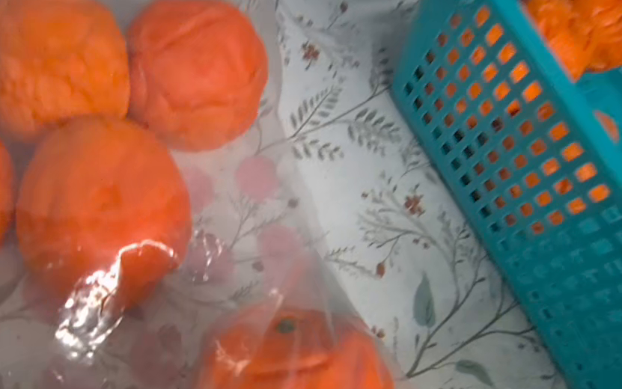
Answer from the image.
[request] How far does the camera sit from pixel [13, 136]?
[reply] 19.3 centimeters
[request] What distance separates pixel [137, 146] from the camera?
[reply] 19.5 centimeters
[request] Is pixel [330, 237] nearer than 10 centimeters to the camera or not? Reply YES or NO.
[reply] NO
[request] What's the distance from my viewpoint to pixel [582, 230]?
[reply] 27.1 centimeters
[request] Identify the one closer to the camera: pixel [29, 166] or pixel [438, 251].
[reply] Pixel [29, 166]
[request] How far away from the viewer does pixel [600, 188] sit?
[reply] 29.6 centimeters
